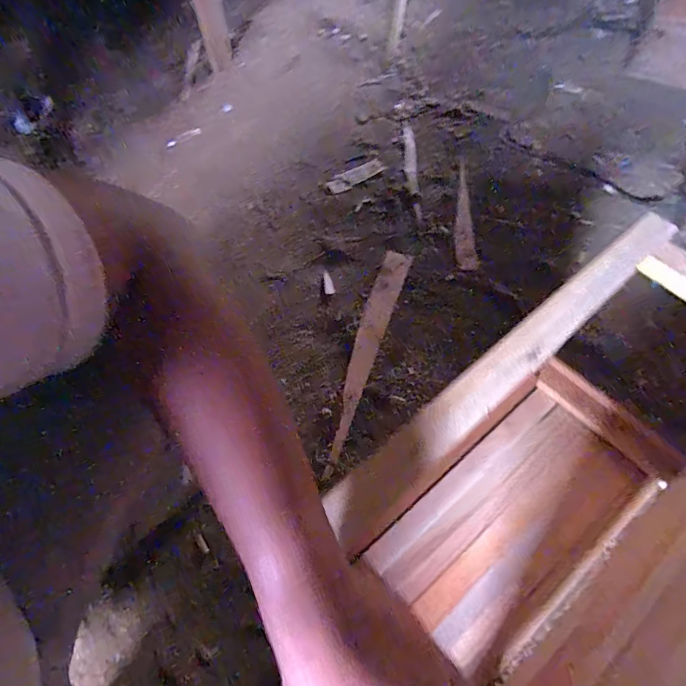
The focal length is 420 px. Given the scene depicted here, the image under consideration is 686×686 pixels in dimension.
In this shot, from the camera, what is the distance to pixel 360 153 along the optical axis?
0.995 metres

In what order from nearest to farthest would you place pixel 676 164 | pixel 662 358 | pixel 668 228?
1. pixel 668 228
2. pixel 662 358
3. pixel 676 164

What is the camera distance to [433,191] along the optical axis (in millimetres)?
942

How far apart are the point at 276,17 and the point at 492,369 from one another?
1.220 m

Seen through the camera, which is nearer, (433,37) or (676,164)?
(676,164)

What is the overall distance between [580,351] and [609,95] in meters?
0.729

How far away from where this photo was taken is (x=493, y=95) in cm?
103.6

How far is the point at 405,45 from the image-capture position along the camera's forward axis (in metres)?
1.135

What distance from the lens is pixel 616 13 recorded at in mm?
1100

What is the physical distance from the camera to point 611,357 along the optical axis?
72.6cm

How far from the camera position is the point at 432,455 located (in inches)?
13.81

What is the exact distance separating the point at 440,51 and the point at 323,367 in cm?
93.8

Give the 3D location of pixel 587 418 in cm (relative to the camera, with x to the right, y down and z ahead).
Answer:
(40.3, 12.4, 69.4)

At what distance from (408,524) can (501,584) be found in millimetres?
147

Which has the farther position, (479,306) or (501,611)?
(479,306)

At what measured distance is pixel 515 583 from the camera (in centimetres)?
59.3

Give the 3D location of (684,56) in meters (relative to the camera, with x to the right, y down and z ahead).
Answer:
(0.746, -0.625, 0.922)

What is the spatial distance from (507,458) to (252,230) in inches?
25.36

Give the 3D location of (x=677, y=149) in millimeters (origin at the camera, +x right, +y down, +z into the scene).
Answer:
(741, -428, 934)

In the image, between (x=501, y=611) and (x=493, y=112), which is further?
(x=493, y=112)

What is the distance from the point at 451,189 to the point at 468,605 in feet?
2.593

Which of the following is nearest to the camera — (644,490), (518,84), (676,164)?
(644,490)

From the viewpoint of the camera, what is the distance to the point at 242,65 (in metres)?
1.123
